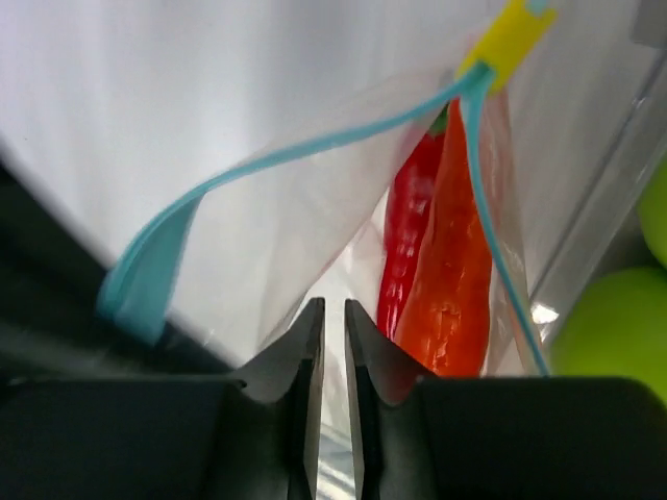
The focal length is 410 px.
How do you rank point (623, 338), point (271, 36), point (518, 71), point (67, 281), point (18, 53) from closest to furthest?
point (67, 281)
point (623, 338)
point (518, 71)
point (271, 36)
point (18, 53)

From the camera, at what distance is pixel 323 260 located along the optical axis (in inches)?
11.65

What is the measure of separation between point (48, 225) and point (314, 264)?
0.22 m

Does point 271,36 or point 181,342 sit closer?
point 181,342

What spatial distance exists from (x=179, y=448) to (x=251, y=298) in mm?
325

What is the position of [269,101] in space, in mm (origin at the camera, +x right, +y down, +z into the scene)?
(-47, -104, 277)

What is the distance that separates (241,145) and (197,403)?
0.28 meters

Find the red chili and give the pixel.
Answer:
(412, 234)

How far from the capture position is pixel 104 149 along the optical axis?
0.39 metres

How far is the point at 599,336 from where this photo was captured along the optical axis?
0.514 ft

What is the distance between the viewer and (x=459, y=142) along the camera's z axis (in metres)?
0.16

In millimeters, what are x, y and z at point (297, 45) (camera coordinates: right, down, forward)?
(-25, -131, 254)

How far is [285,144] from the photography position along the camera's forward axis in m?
0.27

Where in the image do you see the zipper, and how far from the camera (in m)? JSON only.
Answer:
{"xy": [302, 151], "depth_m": 0.269}

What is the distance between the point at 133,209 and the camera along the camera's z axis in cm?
39.4

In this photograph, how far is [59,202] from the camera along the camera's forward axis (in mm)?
461

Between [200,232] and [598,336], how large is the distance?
0.30m

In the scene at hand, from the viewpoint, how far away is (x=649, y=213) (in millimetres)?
146

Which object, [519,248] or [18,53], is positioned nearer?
[519,248]
